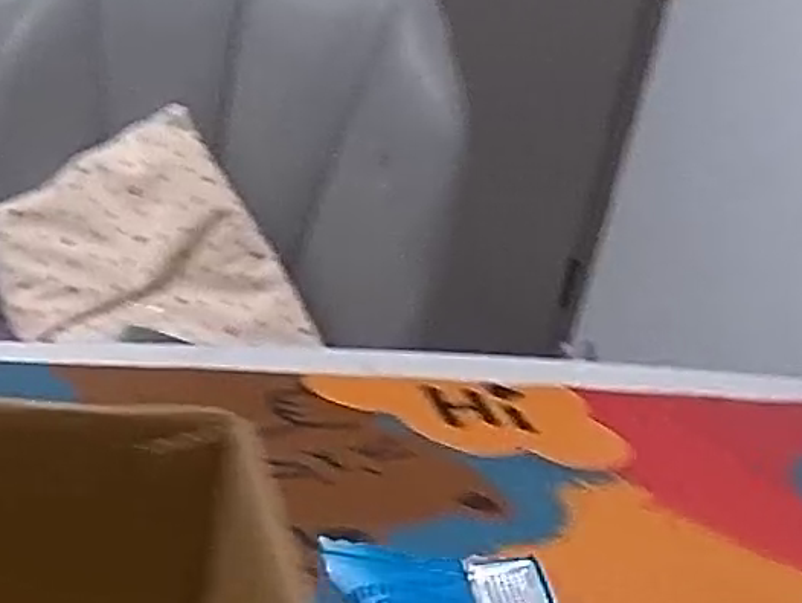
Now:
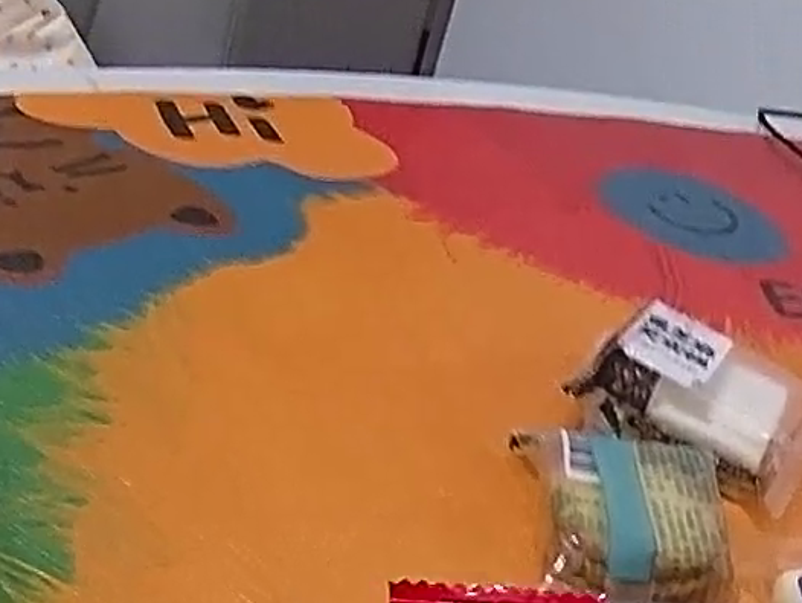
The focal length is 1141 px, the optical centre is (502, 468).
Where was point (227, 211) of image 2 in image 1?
[503, 497]
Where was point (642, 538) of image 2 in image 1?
out of view
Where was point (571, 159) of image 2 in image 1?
[765, 446]
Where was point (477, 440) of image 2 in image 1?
out of view
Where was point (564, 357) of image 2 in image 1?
out of view
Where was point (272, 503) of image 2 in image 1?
out of view
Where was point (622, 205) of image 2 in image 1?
out of view
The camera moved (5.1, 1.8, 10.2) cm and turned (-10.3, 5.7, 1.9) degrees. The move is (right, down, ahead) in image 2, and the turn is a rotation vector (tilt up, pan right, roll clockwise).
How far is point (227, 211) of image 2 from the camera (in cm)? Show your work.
Same point in image 1: (503, 497)
Lens distortion: too large to triangulate
Estimated depth ≈ 40.9 cm
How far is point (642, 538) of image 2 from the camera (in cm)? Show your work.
Same point in image 1: out of view, so can't triangulate
Estimated depth ≈ 29.1 cm
